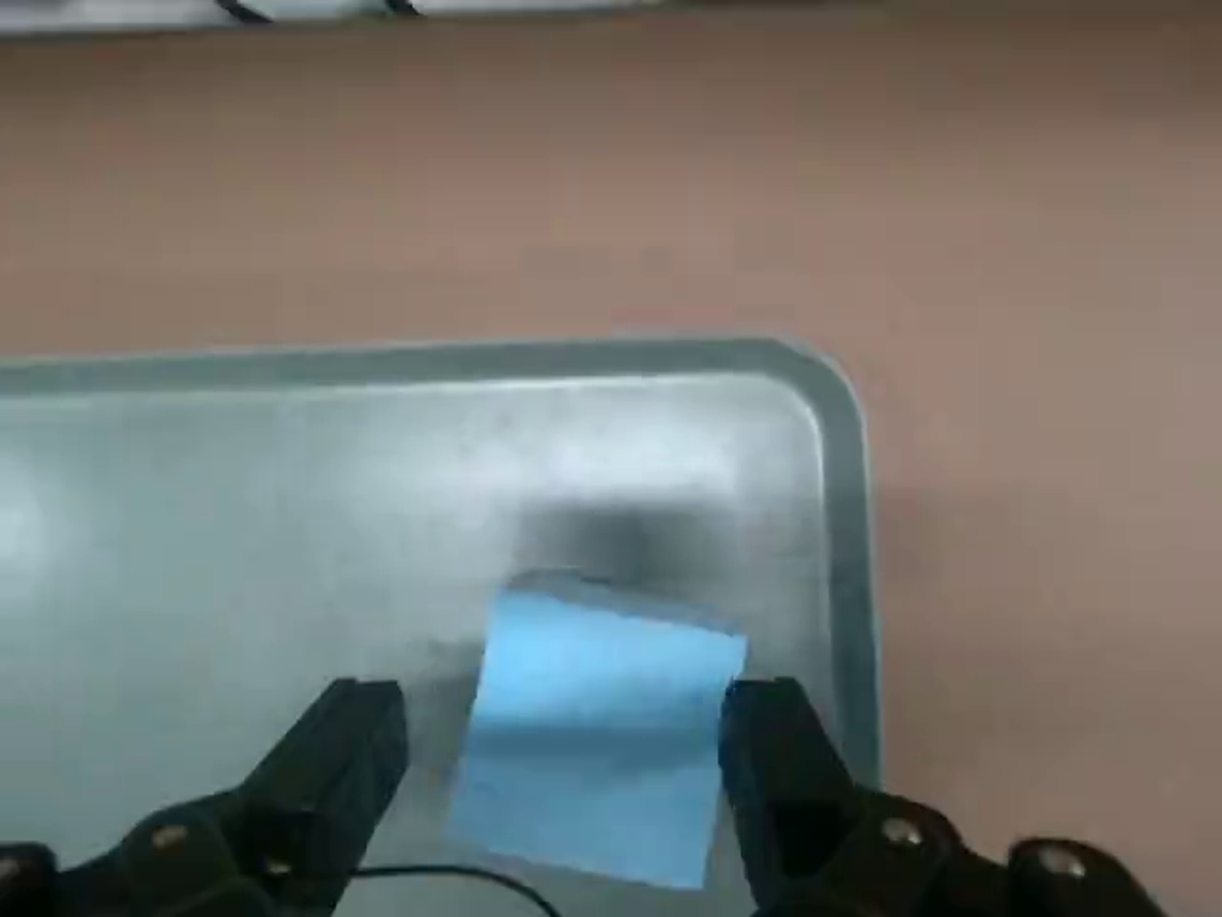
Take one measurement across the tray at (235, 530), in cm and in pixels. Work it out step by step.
True span ≈ 16.3 cm
Opposite edges: (440, 348), (440, 858)
Span in the image = 858 − 348 = 510 px
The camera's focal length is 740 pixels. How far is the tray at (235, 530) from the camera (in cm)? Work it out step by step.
Depth = focal length × true span ÷ span in the image = 740 × 16.3 ÷ 510 = 23.7 cm
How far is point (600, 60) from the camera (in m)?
0.25
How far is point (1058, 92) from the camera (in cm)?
24.6
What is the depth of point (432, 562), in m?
0.24
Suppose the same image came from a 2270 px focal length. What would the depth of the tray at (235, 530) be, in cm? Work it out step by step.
Depth = focal length × true span ÷ span in the image = 2270 × 16.3 ÷ 510 = 72.6 cm
